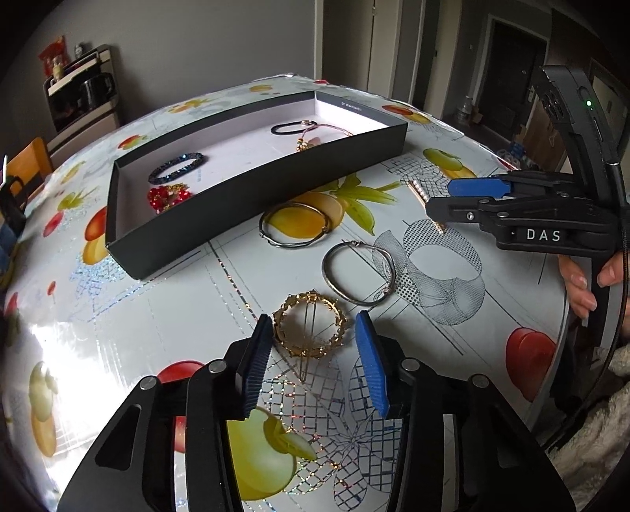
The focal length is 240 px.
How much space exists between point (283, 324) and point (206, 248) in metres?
0.083

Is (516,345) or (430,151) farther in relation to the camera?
(430,151)

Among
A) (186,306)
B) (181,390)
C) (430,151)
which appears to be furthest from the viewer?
(430,151)

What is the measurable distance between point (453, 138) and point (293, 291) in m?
0.363

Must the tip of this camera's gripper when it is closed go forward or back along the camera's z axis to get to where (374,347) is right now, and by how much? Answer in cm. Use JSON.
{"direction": "back", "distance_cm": 4.1}

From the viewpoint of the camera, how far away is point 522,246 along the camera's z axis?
9.5 cm

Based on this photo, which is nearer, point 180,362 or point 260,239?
point 180,362

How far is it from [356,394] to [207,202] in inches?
5.70

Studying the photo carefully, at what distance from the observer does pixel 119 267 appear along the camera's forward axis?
15.2cm

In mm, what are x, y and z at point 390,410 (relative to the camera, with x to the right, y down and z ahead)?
(24, 48, 64)

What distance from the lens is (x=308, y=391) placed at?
0.356 ft

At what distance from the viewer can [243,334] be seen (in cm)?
12.6

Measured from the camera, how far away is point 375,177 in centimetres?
22.0

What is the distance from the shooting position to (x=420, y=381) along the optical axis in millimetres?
66

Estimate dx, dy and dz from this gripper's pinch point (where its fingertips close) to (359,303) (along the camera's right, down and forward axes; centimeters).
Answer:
(2.6, -1.0, 0.7)

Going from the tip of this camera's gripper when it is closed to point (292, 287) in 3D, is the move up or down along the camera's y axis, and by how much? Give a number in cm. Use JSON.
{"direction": "up", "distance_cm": 1.9}

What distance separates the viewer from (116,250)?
116 millimetres

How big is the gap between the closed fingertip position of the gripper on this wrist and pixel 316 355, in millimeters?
18

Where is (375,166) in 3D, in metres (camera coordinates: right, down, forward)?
(0.062, -0.099, 0.235)

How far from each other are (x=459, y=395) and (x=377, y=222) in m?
0.141

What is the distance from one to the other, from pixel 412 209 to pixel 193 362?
197 millimetres

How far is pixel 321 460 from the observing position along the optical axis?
8.6 centimetres

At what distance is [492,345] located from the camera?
4.63 inches

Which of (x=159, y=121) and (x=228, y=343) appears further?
(x=159, y=121)

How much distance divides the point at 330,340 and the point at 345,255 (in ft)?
0.199

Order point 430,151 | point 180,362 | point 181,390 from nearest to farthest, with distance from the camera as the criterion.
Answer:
point 181,390 → point 180,362 → point 430,151

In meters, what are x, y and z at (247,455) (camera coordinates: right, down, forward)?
(-0.033, 0.094, 0.085)
